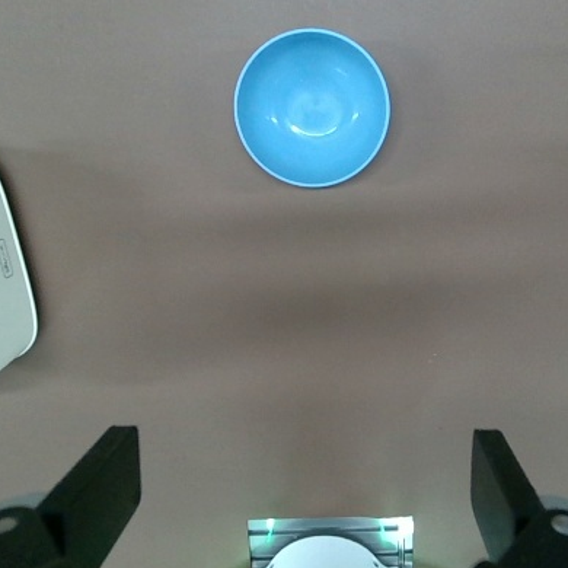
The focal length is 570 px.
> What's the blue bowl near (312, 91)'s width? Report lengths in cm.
13.6 cm
